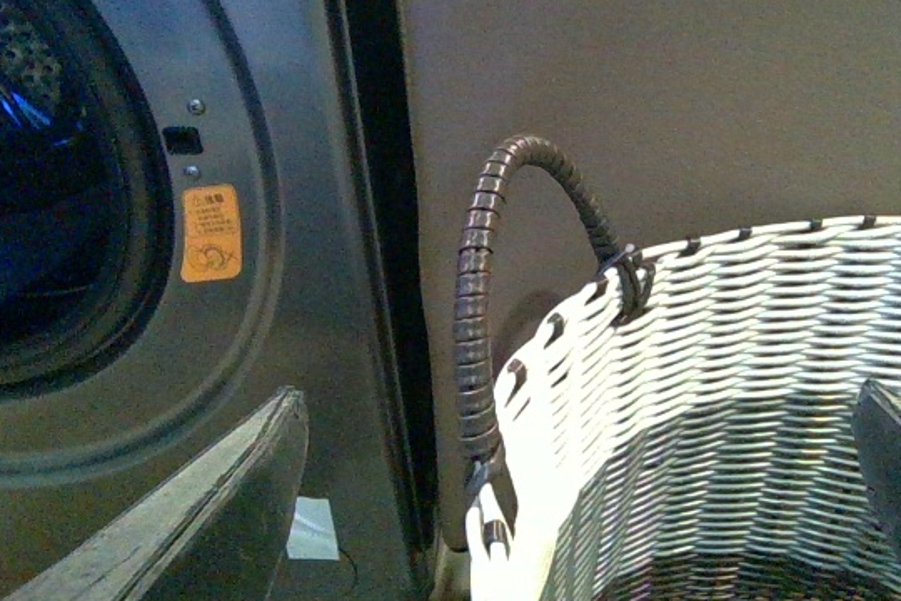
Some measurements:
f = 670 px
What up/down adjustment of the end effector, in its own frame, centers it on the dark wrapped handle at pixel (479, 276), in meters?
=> down: 0.038 meters
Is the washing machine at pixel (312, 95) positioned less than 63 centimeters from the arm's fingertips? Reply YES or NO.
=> YES
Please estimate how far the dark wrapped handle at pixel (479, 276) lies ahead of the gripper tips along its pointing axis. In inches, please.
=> around 3.8 inches
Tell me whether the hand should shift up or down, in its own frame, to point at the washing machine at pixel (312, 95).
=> down
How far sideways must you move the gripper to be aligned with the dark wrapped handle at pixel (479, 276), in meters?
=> left: 0.018 meters
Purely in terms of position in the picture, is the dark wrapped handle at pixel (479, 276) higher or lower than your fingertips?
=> higher
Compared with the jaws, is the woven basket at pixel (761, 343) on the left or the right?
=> right
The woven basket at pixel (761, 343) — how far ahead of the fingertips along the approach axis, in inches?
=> around 9.2 inches
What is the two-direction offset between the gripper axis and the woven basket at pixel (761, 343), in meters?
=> right: 0.138 meters, down: 0.170 meters
